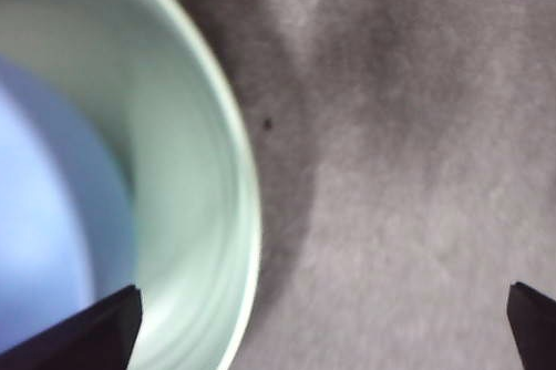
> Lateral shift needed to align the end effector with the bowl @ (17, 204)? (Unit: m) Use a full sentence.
Measured left/right from the fingertips, the bowl @ (17, 204) sits 0.115 metres left.
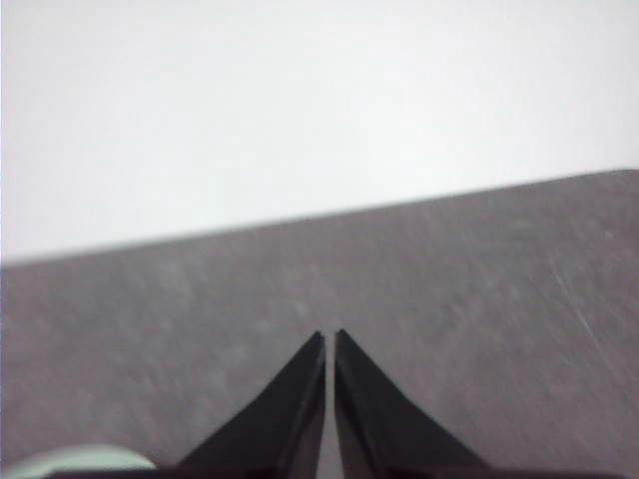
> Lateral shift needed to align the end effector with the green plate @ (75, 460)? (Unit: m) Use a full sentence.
Measured left/right from the fingertips, the green plate @ (75, 460) sits 0.183 metres left.
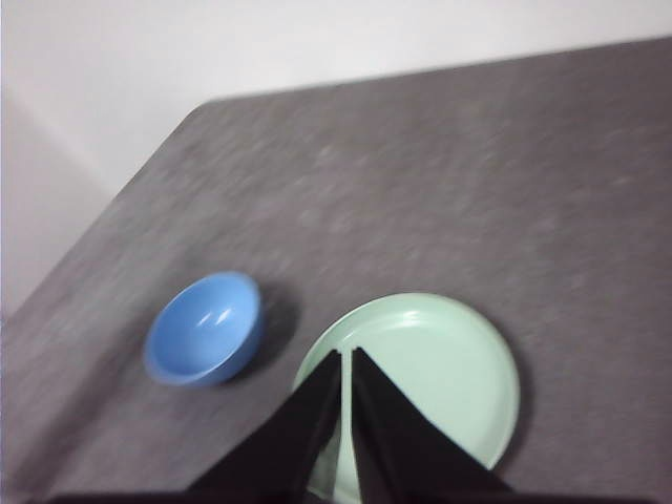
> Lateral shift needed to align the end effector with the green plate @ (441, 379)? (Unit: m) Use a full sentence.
Measured left/right from the fingertips, the green plate @ (441, 379) sits 0.086 metres right.
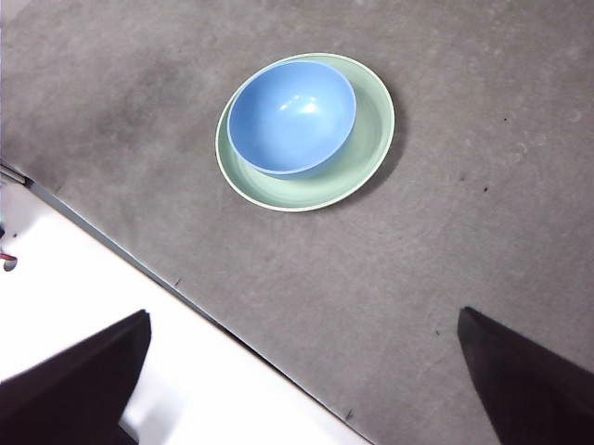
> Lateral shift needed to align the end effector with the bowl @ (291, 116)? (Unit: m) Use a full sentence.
Measured left/right from the fingertips, the bowl @ (291, 116) sits 0.014 metres left.
